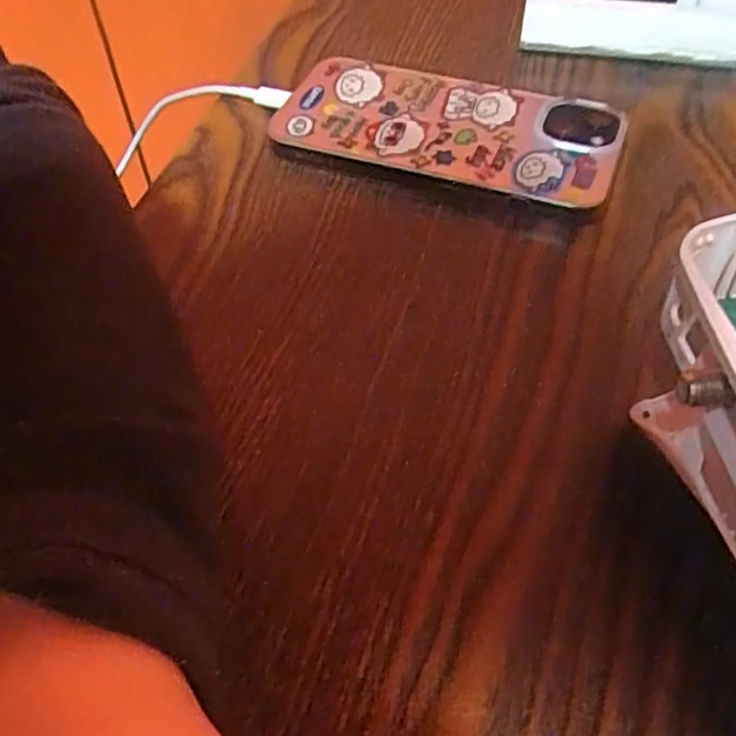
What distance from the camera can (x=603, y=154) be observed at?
0.280 m

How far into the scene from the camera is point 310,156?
289mm

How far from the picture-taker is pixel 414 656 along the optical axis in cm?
17.9

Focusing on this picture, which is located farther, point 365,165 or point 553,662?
point 365,165

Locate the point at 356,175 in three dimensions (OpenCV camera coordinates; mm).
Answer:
(-4, -77, 282)

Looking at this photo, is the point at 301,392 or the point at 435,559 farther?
the point at 301,392

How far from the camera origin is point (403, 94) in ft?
0.966

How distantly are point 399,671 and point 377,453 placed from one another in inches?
2.46

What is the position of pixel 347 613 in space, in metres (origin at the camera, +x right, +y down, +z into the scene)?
(-0.005, 0.064, 0.185)

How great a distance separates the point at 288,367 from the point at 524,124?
0.465ft

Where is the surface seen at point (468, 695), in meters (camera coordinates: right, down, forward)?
(0.025, 0.080, 0.174)

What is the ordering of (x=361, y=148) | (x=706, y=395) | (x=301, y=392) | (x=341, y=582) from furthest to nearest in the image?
1. (x=361, y=148)
2. (x=301, y=392)
3. (x=341, y=582)
4. (x=706, y=395)

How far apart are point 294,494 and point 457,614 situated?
5.8 centimetres

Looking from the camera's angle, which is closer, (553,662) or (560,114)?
(553,662)

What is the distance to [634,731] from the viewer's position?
0.168m

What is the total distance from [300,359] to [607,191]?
13.8cm

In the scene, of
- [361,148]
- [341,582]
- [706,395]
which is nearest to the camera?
[706,395]

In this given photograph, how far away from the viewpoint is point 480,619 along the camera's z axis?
0.608 ft

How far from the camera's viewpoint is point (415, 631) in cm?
18.3

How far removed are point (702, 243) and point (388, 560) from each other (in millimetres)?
119

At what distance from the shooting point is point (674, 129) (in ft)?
0.989

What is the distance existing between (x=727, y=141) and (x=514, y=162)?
0.101 metres

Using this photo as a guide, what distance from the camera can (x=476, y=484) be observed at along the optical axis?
0.683ft
